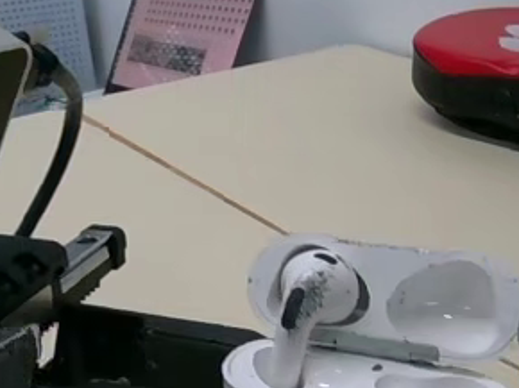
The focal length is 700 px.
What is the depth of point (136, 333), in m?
0.16
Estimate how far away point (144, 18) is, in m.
1.14
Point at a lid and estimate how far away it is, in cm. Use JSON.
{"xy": [441, 306], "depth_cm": 12.1}
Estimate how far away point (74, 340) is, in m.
0.16
